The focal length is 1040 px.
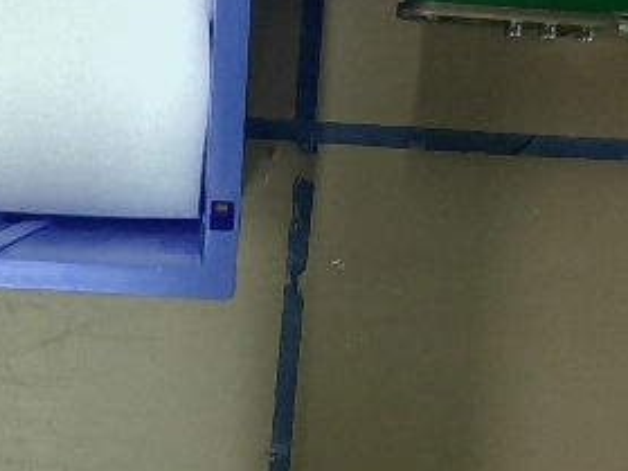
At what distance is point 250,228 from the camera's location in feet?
1.625

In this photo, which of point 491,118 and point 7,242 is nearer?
point 7,242

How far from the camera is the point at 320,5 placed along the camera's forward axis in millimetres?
489

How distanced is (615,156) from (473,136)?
66mm

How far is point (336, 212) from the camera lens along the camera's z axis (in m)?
0.498

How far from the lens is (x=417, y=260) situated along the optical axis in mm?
503

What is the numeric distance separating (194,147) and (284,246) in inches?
2.79

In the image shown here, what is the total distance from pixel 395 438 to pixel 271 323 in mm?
83

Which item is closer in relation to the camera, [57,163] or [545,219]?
[57,163]

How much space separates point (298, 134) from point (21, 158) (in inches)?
5.06

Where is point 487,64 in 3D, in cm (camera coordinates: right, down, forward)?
(7.8, -7.7, 49.8)

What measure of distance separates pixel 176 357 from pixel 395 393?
0.350 feet

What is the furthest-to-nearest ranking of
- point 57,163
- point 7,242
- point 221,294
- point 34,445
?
1. point 34,445
2. point 57,163
3. point 7,242
4. point 221,294

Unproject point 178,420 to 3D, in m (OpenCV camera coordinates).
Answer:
(-0.065, 0.090, 0.500)

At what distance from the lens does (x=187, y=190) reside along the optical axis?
458mm

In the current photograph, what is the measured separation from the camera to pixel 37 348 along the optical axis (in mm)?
490

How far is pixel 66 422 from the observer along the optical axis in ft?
1.623

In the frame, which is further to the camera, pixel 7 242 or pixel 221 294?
pixel 7 242

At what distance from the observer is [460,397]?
0.511 m

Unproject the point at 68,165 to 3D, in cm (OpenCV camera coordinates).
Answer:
(-10.8, -3.1, 45.2)

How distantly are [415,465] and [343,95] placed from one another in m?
0.181

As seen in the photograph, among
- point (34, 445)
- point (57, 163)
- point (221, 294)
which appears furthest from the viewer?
point (34, 445)

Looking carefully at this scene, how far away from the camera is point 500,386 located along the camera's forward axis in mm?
512
